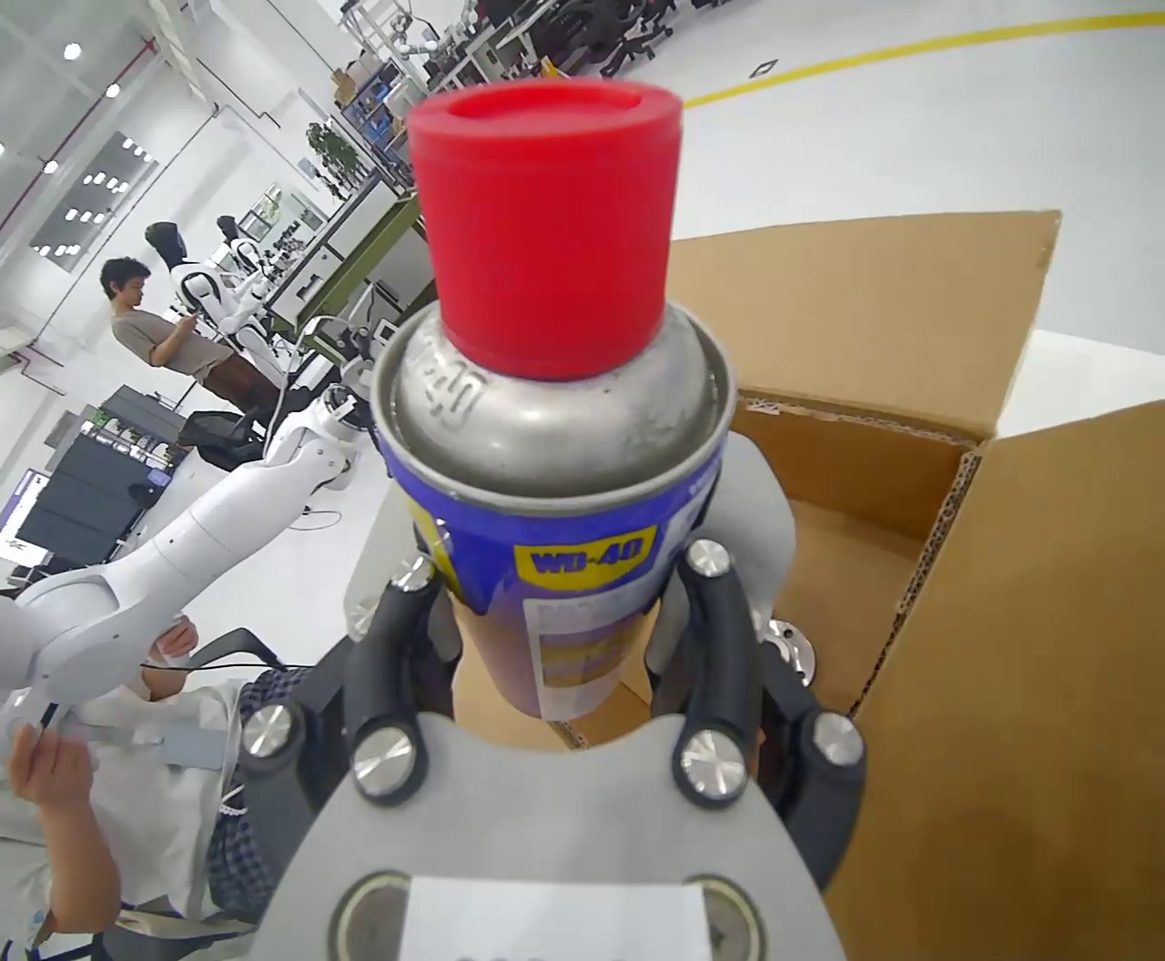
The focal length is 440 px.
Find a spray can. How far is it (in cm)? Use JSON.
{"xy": [552, 411], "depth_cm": 6.2}
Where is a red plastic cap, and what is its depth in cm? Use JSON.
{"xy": [548, 185], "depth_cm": 4.5}
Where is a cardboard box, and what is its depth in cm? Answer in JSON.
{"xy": [977, 591], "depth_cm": 16.0}
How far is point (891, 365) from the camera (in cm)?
21.3
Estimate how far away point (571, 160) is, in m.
0.044
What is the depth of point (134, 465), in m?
3.884
